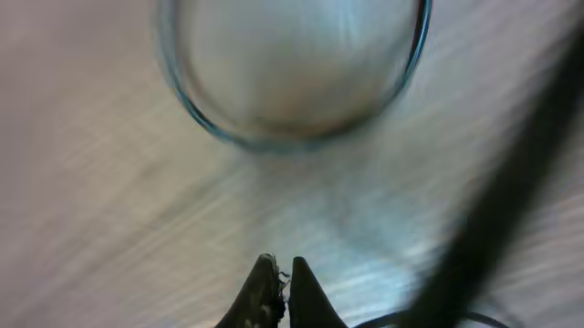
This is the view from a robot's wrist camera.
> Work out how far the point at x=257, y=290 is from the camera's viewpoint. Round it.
7 cm
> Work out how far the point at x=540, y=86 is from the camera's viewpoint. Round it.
14 cm
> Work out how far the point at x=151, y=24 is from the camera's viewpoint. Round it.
15 cm
